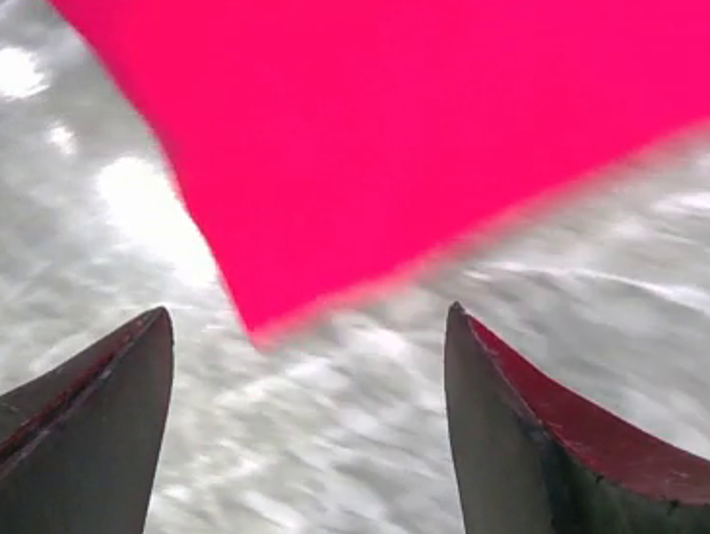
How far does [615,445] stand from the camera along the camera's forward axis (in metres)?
0.09

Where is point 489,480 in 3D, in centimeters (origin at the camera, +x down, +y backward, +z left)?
(2.9, -10.7, -1.9)

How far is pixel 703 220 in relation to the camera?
273mm

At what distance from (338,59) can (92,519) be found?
0.19 m

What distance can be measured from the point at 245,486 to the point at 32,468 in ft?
0.76

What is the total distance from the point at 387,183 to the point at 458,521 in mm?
134

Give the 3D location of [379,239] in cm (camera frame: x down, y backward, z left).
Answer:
(-1.0, -27.5, -0.9)

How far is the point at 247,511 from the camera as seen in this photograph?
307mm

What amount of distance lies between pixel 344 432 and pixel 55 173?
0.15 metres

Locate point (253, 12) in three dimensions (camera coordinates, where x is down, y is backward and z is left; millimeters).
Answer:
(-88, -260, 35)

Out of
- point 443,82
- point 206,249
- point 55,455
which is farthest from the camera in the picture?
point 206,249

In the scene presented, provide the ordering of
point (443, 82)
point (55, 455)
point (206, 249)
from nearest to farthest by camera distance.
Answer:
point (55, 455) < point (443, 82) < point (206, 249)

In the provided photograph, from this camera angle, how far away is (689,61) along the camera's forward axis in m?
0.26

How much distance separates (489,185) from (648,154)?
57 millimetres

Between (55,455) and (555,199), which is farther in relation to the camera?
(555,199)

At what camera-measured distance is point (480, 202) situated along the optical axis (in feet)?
0.88

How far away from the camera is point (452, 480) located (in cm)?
29.6

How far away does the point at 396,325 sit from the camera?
0.29m

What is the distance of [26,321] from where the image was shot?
0.30 m

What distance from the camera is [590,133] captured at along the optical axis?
0.864 ft

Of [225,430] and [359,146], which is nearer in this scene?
[359,146]

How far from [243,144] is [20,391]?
0.591ft

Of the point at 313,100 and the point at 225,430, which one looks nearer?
the point at 313,100
